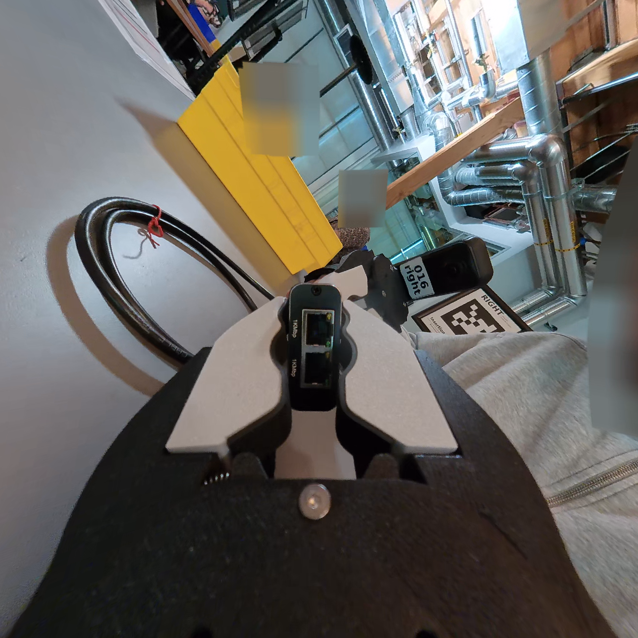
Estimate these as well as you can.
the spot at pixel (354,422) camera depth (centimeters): 6.9
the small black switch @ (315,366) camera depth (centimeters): 10.8
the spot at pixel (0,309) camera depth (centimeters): 8.7
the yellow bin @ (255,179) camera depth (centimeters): 39.4
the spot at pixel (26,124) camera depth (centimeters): 13.7
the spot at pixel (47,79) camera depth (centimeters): 17.1
